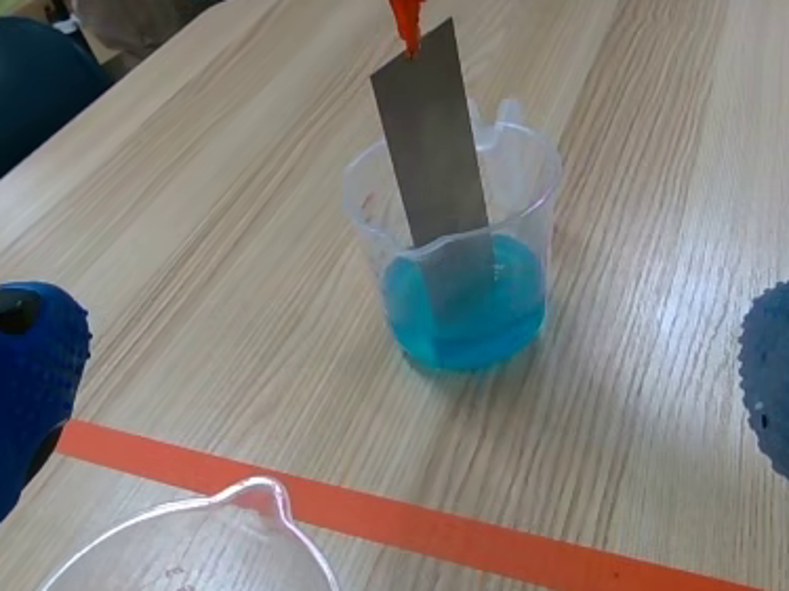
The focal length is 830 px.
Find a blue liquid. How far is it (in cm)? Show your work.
Location: (484, 320)
Edge pixels: (392, 325), (543, 288)
Apparent size = √((543 - 392)² + (325 - 288)²) = 155 px
True size ≈ 6.9 cm
Distance from the camera = focal length · true size / apparent size = 830 · 6.9 / 155 = 36.9 cm
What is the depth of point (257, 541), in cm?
24.1
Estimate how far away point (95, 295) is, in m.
0.483
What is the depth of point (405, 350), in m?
0.396
